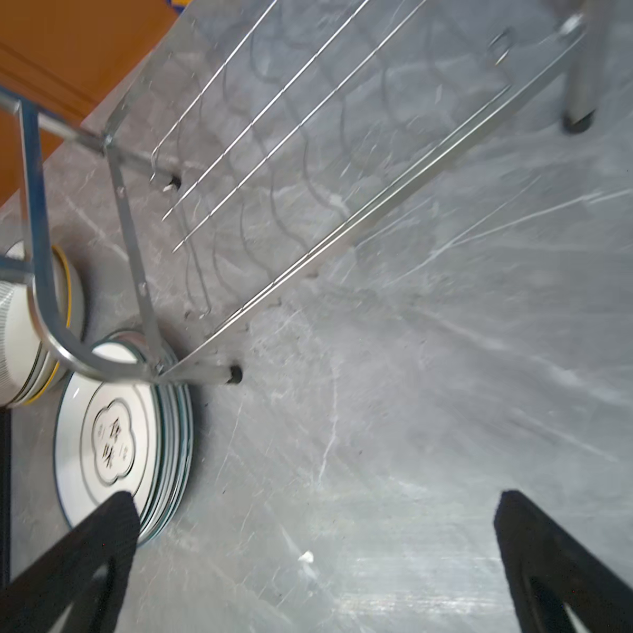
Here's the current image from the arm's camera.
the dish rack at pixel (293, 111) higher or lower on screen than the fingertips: higher
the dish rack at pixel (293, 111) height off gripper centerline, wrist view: up 9.5 cm
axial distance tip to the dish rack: 32.0 cm
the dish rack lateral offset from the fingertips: left 3.1 cm
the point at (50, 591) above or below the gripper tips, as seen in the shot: below
